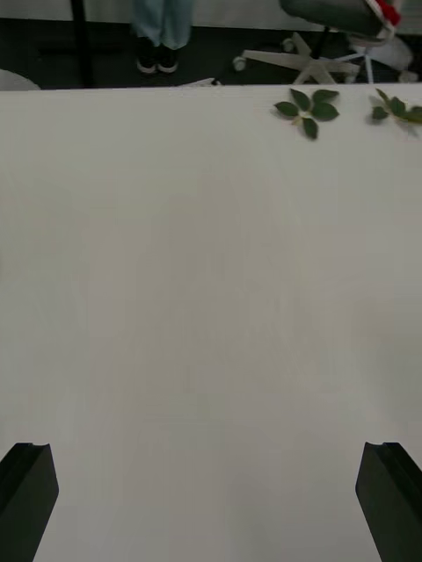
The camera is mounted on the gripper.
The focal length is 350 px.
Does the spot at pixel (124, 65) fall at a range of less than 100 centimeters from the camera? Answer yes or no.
No
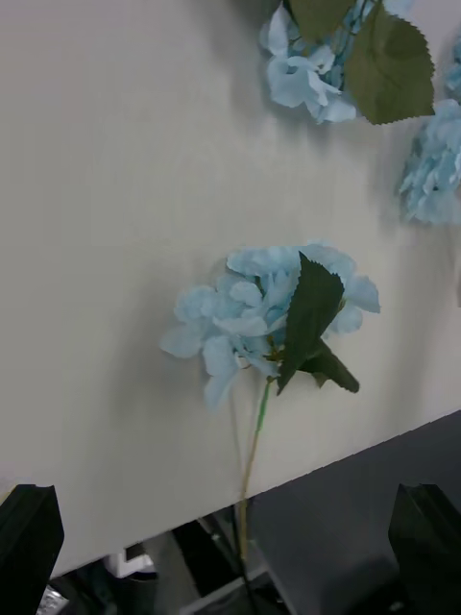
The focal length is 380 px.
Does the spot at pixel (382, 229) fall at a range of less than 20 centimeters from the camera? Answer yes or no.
No
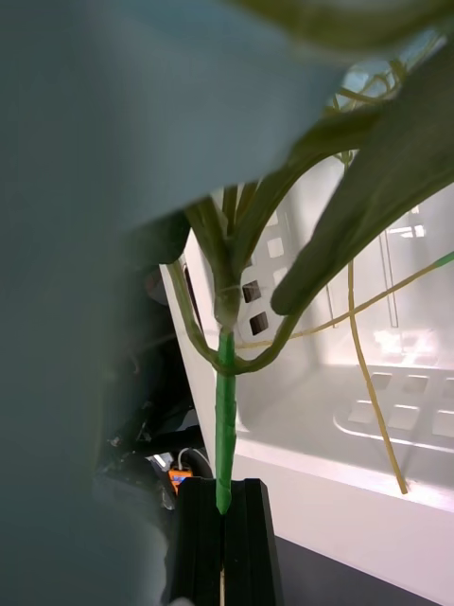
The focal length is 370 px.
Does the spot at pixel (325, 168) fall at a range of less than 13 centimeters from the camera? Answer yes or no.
No
